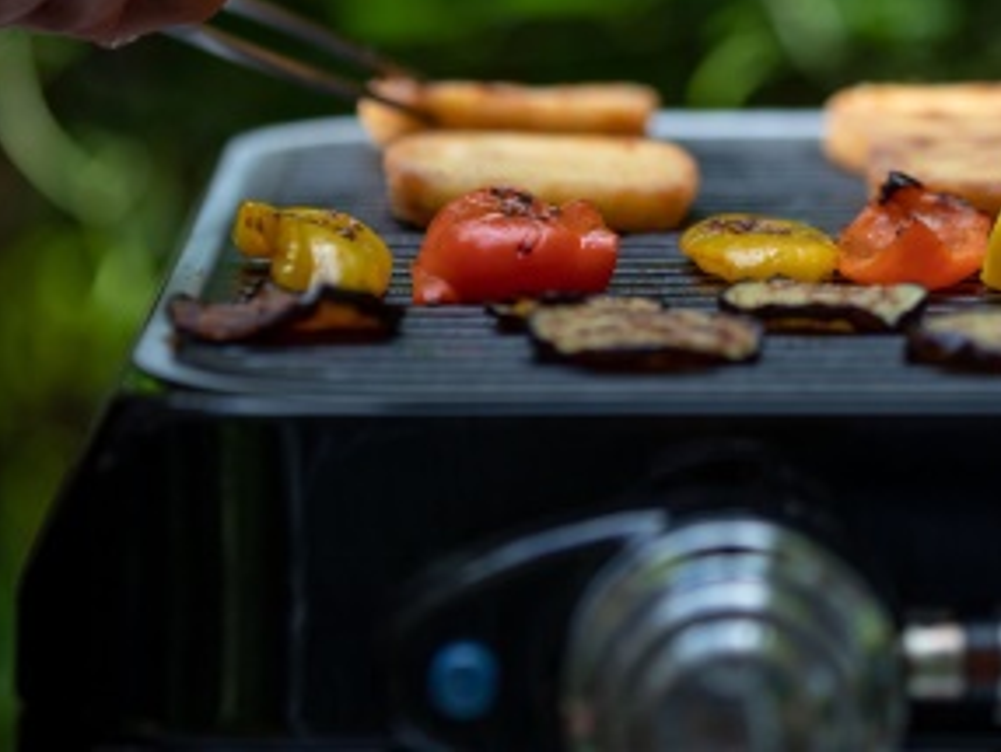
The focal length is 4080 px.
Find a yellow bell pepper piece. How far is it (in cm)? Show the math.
Position in the image: (316, 250)
Edges: (236, 225), (393, 271)
Apparent span = √((393 − 236)² + (271 − 225)²) = 164 px
Real span ≈ 4.7 cm
Distance from the camera = focal length × real span / apparent span = 4080 × 4.7 / 164 = 116.9 cm
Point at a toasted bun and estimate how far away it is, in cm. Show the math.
Position in the image: (544, 173)
Edges: (386, 166), (698, 183)
Apparent span = √((698 − 386)² + (183 − 166)²) = 312 px
Real span ≈ 10.1 cm
Distance from the camera = focal length × real span / apparent span = 4080 × 10.1 / 312 = 132.1 cm
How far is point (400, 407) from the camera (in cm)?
102.1
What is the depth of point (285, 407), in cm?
102.4
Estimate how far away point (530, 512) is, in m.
1.023
